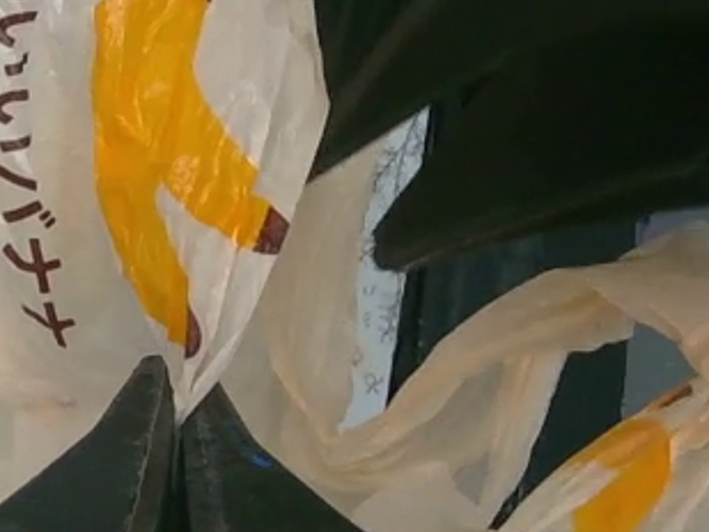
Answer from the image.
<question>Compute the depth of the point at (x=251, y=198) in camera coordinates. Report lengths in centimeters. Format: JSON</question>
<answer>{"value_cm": 12.6}</answer>
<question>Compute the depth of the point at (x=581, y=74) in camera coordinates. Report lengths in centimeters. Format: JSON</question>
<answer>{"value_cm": 17.3}</answer>
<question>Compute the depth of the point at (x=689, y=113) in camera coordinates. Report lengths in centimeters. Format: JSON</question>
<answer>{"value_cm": 15.4}</answer>
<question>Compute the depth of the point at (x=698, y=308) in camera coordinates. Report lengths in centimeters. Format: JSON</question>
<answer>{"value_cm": 15.7}</answer>
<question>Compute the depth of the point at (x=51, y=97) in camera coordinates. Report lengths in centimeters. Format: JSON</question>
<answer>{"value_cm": 13.5}</answer>
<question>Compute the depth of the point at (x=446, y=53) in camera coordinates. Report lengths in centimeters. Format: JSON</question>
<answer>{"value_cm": 14.4}</answer>
